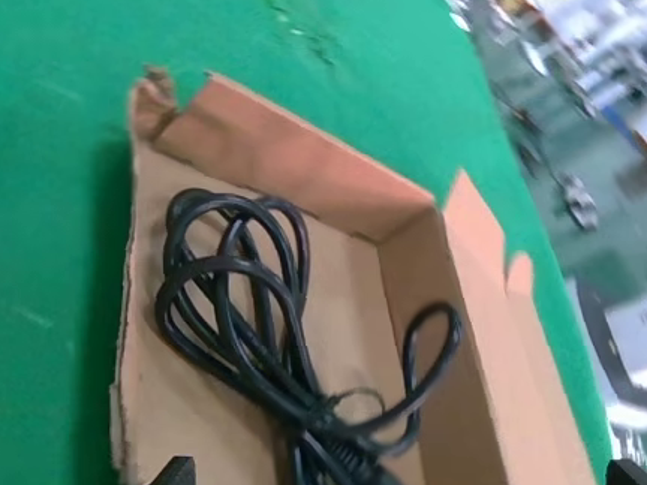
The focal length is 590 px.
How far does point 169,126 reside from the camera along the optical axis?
0.279 m

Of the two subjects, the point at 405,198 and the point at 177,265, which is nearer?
the point at 177,265

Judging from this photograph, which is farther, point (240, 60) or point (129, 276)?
point (240, 60)

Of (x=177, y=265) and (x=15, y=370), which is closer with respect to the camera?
(x=15, y=370)

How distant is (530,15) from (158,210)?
4.883 meters

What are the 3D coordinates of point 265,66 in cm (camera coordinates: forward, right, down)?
(40.9, -4.0, -12.3)

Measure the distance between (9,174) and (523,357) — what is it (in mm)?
394

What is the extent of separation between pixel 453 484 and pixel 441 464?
1.2cm

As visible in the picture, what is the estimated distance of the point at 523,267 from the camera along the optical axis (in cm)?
54.5

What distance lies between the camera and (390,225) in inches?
15.15

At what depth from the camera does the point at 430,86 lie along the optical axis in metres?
0.634

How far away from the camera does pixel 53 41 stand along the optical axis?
283mm

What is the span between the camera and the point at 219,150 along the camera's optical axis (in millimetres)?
299

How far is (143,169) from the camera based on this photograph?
0.280 m

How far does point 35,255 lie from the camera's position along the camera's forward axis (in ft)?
0.748

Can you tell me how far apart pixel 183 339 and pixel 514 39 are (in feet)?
16.546

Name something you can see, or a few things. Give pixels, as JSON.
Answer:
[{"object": "single cable", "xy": [295, 377]}]

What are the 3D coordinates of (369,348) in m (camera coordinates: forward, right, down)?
(0.345, 0.027, 0.062)
